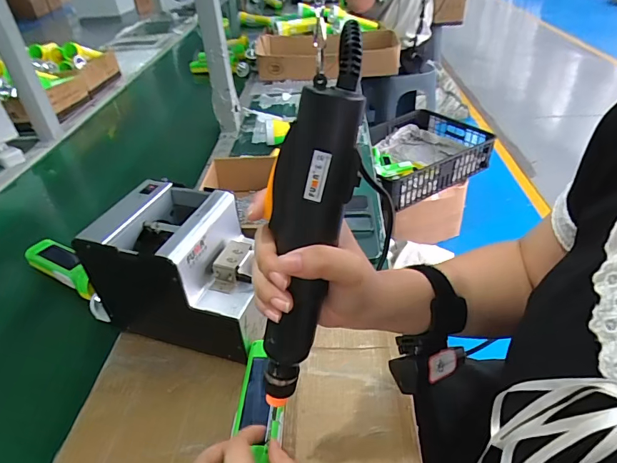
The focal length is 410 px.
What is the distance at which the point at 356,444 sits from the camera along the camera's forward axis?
38.4 centimetres

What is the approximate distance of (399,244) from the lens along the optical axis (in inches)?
53.96

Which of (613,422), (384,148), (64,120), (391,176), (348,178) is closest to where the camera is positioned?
(613,422)

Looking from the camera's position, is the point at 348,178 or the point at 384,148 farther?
the point at 384,148

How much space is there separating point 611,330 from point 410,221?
1.349 meters

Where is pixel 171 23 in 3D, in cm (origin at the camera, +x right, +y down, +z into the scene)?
(-68.5, -103.4, 204.7)

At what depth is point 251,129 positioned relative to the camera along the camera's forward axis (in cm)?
93.9

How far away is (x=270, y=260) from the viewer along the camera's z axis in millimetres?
261

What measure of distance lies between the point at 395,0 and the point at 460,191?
2.828 ft

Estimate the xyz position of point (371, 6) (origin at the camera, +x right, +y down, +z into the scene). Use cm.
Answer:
(25.8, -91.8, 167.4)

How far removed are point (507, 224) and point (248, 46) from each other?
1.342 m

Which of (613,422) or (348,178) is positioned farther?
(348,178)

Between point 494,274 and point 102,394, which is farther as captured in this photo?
point 102,394

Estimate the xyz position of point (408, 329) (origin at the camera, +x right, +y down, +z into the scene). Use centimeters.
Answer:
(8.3, 8.0, 33.8)

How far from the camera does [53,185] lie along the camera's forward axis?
105.8 centimetres

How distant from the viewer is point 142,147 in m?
1.355

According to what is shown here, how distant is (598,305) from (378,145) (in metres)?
1.554

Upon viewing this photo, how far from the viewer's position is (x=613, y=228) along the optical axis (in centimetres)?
21.1

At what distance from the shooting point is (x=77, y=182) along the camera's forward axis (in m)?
1.088

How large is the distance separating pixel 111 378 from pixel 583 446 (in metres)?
0.435

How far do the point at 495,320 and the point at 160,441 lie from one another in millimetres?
335

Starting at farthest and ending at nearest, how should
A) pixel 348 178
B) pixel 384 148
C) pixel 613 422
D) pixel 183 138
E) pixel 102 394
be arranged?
pixel 384 148, pixel 183 138, pixel 102 394, pixel 348 178, pixel 613 422

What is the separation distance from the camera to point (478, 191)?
66.81 inches
